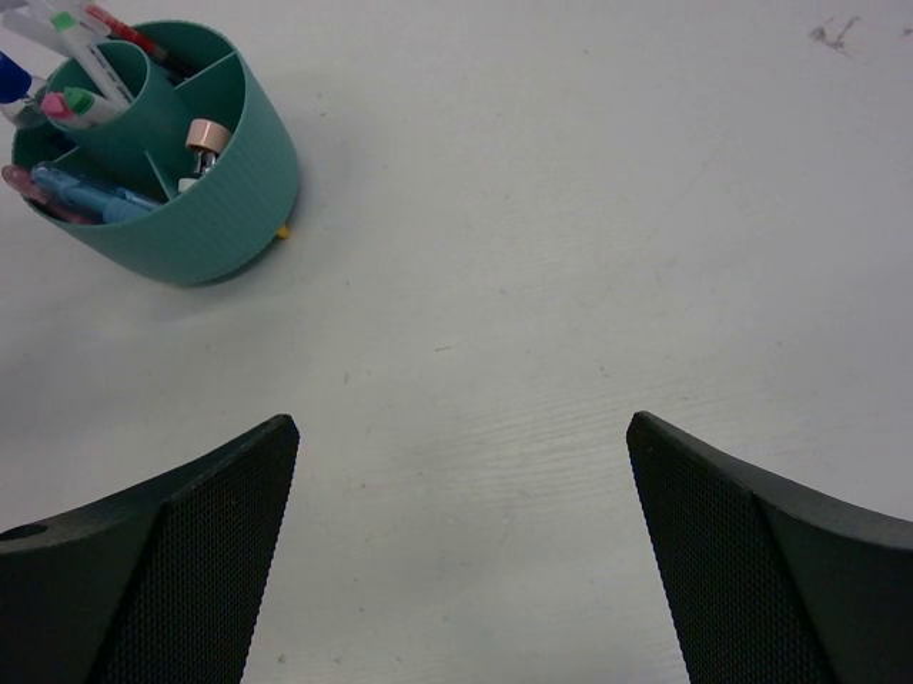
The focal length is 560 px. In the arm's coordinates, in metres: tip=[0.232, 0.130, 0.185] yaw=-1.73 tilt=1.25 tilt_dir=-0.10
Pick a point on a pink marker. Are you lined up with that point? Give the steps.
Pink marker: pixel (54, 107)
Going straight down, the gripper lands at: (519, 494)
Offset right in the picture ≈ -0.208 m
Offset up in the picture ≈ 0.169 m
Picture right, in the arm's axes = (cos(yaw), sin(yaw)) = (cos(-1.73), sin(-1.73)) = (-0.159, -0.987)
Picture up, in the arm's axes = (-sin(yaw), cos(yaw)) = (0.987, -0.159)
Move = offset right · picture right + offset up · picture up = -0.208 · (-0.159, -0.987) + 0.169 · (0.987, -0.159) = (0.200, 0.178) m
Goal = tip + move = (0.232, 0.130) + (0.200, 0.178) = (0.432, 0.308) m
Length of the move = √(0.200² + 0.178²) = 0.268 m
Lined up (within 0.02 m)? 0.268 ≥ 0.02, so no
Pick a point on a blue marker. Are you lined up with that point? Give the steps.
Blue marker: pixel (119, 205)
Going straight down, the gripper lands at: (519, 494)
Offset right in the picture ≈ -0.210 m
Offset up in the picture ≈ 0.149 m
Picture right, in the arm's axes = (cos(yaw), sin(yaw)) = (cos(-1.73), sin(-1.73)) = (-0.159, -0.987)
Picture up, in the arm's axes = (-sin(yaw), cos(yaw)) = (0.987, -0.159)
Move = offset right · picture right + offset up · picture up = -0.210 · (-0.159, -0.987) + 0.149 · (0.987, -0.159) = (0.180, 0.184) m
Goal = tip + move = (0.232, 0.130) + (0.180, 0.184) = (0.412, 0.314) m
Length of the move = √(0.180² + 0.184²) = 0.257 m
Lined up (within 0.02 m)? 0.257 ≥ 0.02, so no
